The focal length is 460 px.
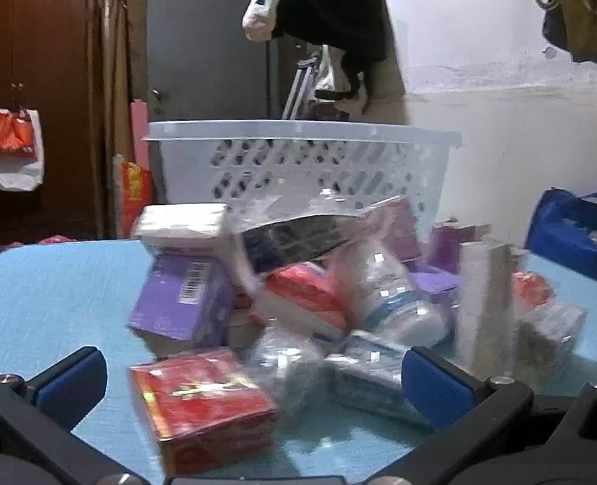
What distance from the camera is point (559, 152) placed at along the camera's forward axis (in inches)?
32.56

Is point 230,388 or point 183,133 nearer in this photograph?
point 230,388

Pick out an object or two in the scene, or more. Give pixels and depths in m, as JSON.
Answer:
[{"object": "white slotted basket", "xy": [303, 156], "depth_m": 0.355}, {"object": "red box", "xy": [211, 407], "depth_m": 0.165}, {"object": "wrapped bottle", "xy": [395, 297], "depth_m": 0.235}, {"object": "purple box", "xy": [186, 303], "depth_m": 0.220}, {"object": "light blue table", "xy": [39, 303], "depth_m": 0.306}, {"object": "grey door", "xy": [205, 27], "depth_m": 2.545}]

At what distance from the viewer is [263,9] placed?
1216 millimetres

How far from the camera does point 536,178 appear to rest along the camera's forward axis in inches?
35.72

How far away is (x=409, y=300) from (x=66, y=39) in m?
2.449

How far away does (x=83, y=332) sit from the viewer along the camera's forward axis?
27.1cm

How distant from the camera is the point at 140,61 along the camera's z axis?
2.535m

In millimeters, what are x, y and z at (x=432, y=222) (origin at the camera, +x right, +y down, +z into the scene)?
(129, -19, 425)

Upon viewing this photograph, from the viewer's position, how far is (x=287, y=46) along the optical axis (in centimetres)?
259.7

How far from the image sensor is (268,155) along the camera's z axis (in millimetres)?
346

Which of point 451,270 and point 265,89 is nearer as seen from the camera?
point 451,270

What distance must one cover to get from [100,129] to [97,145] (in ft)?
0.351

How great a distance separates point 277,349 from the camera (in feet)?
0.675

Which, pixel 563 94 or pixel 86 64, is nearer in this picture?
pixel 563 94

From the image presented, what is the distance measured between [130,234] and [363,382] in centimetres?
251.9

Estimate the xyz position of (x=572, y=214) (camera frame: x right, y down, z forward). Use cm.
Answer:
(53.0, -5.3, 76.2)

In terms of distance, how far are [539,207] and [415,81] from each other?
0.678 meters
